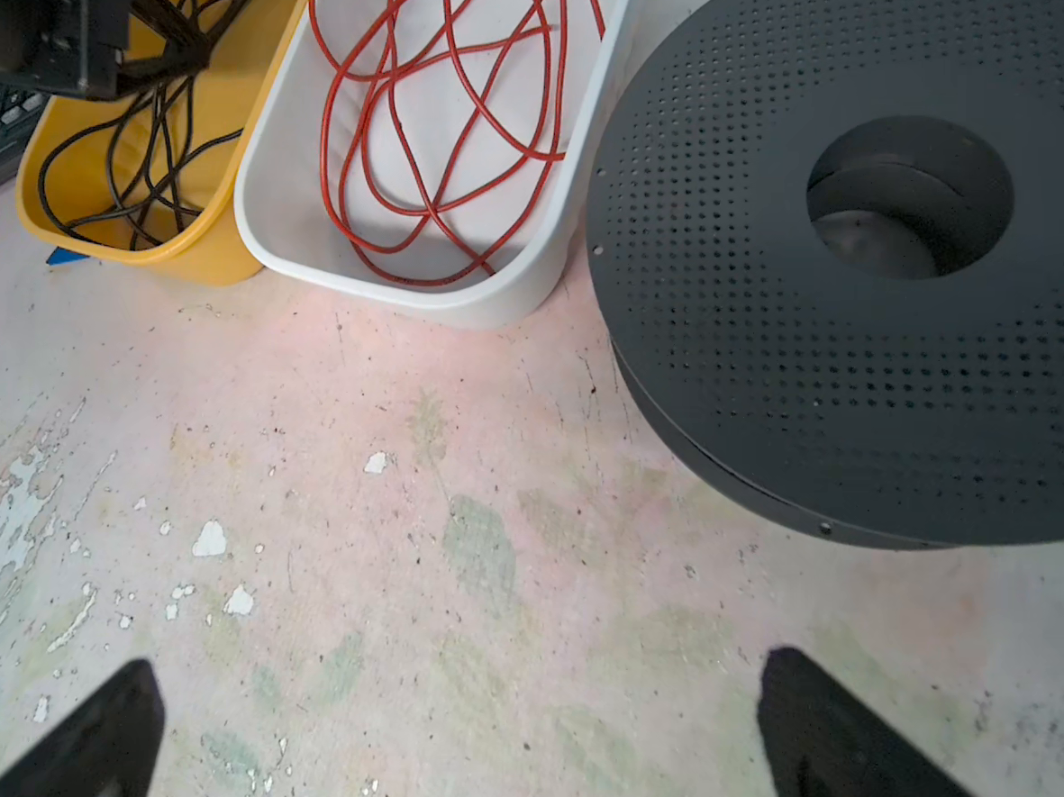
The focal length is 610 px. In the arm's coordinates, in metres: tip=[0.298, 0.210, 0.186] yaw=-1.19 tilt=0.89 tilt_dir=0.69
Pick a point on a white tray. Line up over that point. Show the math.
White tray: at (291, 235)
Going straight down, the gripper lands at: (602, 625)
Offset right in the picture ≈ -0.133 m
Offset up in the picture ≈ 0.172 m
Picture right, in the arm's axes = (cos(yaw), sin(yaw)) = (cos(-1.19), sin(-1.19)) = (0.372, -0.928)
Picture up, in the arm's axes = (-sin(yaw), cos(yaw)) = (0.928, 0.372)
Move = offset right · picture right + offset up · picture up = -0.133 · (0.372, -0.928) + 0.172 · (0.928, 0.372) = (0.110, 0.187) m
Target = tip + move = (0.298, 0.210) + (0.110, 0.187) = (0.408, 0.397) m
Distance to move = √(0.110² + 0.187²) = 0.217 m
Lined up before moving (within 0.02 m)? 0.217 ≥ 0.02, so no
